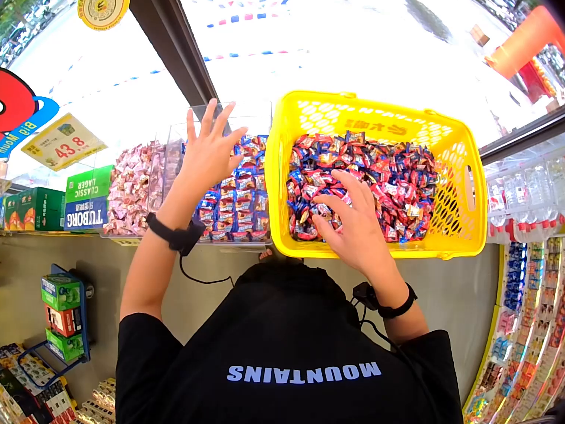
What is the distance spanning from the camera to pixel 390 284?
305 mm

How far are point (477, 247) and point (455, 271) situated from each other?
1.51 metres

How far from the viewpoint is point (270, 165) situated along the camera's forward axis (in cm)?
36.6

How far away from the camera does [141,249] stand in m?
0.31

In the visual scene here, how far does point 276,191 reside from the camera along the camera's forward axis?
0.36 metres

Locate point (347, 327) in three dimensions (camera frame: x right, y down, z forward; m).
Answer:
(0.097, 0.167, 0.292)

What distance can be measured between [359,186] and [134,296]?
393mm

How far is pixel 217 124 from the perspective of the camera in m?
0.37

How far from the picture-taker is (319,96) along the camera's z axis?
1.293 feet

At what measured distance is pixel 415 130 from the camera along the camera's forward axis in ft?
1.49

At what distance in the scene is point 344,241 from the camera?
12.42 inches

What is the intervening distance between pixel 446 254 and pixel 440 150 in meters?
0.31

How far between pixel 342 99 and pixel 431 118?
20.9 centimetres

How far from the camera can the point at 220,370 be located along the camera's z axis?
0.20 m

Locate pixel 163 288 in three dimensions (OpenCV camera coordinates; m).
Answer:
(-0.203, 0.130, 0.335)

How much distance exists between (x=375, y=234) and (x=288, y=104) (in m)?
0.28

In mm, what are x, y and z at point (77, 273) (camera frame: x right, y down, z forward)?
(-2090, 604, 1544)
